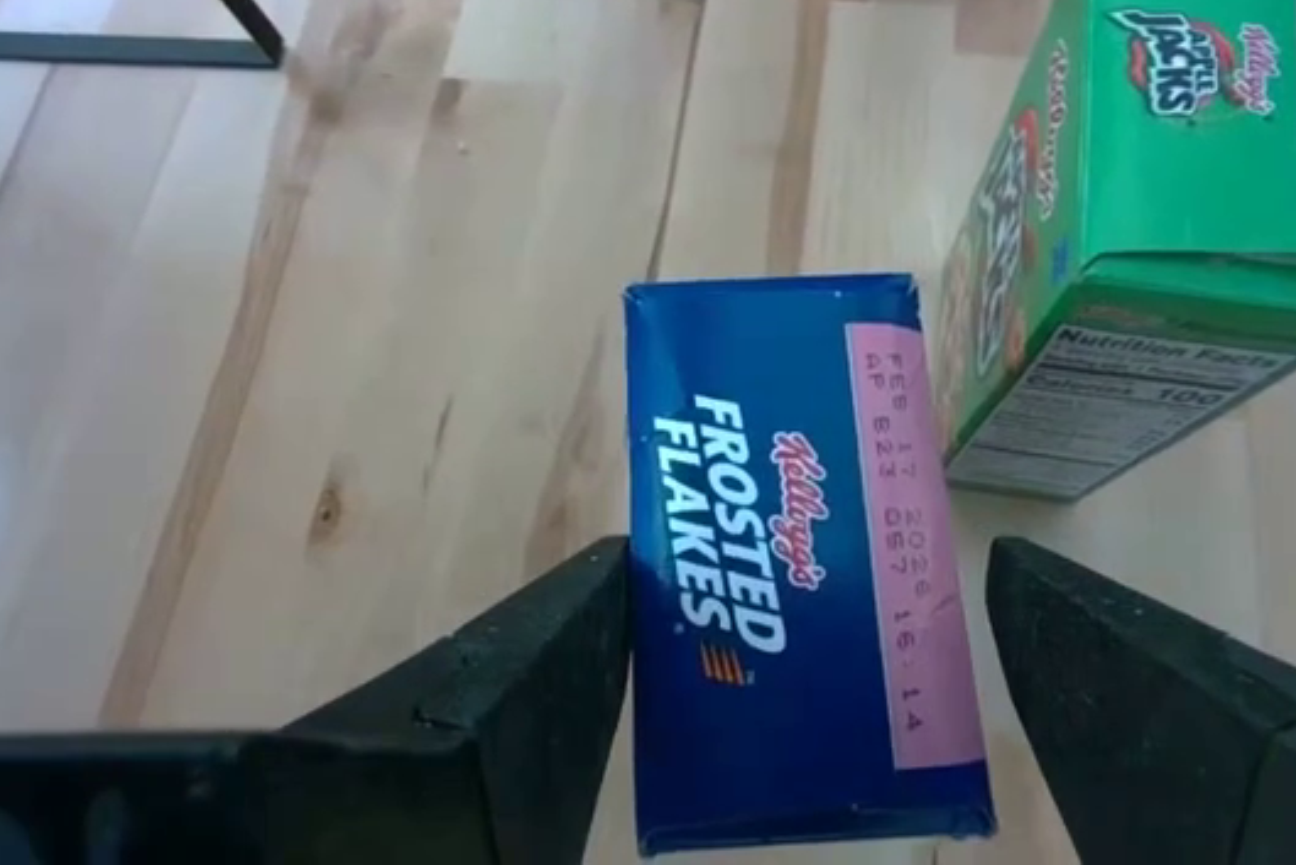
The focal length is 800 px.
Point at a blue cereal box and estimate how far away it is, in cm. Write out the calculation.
Pixel: (809, 714)
Edge pixels: (632, 570), (955, 551)
Size in the image = √((955 - 632)² + (570 - 551)²) = 324 px
Physical size ≈ 4.0 cm
Distance = focal length × physical size / size in the image = 800 × 4.0 / 324 = 9.9 cm
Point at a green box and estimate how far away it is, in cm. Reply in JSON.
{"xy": [1167, 260], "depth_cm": 11.0}
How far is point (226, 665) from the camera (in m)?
0.216
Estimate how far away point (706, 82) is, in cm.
26.9
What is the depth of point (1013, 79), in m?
0.264
